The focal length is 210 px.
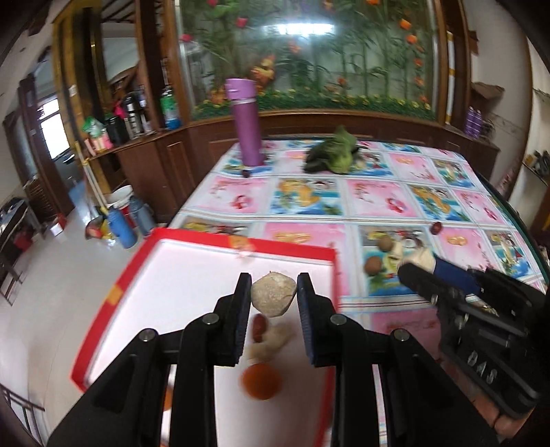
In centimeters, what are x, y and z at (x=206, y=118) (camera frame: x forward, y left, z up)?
(123.7, 44.4, 72.7)

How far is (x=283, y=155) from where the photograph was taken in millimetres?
544

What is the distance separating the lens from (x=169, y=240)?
0.298 meters

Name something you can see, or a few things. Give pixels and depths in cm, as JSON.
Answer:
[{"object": "purple bottle", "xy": [245, 127], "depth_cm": 45.1}, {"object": "small dark red fruit", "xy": [259, 327], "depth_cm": 18.8}, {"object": "red tray", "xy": [192, 240], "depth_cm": 28.8}, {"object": "leafy green veg", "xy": [335, 159], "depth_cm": 41.8}, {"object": "orange fruit", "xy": [261, 381], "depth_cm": 13.4}]

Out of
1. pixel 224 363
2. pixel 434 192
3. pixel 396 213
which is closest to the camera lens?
pixel 224 363

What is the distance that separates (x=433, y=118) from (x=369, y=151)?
1.127m

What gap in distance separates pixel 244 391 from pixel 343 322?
0.126 m

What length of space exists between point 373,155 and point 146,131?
1563mm

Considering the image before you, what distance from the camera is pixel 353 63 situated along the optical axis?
0.950 meters

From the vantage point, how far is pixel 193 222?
34.5cm

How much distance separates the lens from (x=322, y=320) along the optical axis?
0.080 metres

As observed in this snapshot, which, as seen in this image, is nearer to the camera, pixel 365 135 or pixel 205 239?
pixel 205 239

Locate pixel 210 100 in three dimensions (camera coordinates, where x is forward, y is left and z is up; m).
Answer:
(1.187, 0.416, 0.843)

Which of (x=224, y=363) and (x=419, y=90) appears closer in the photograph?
(x=224, y=363)

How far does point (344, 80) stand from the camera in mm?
1037

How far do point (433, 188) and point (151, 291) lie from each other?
0.577 meters

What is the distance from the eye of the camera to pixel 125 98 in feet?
3.785

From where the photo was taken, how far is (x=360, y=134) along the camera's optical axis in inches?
45.34
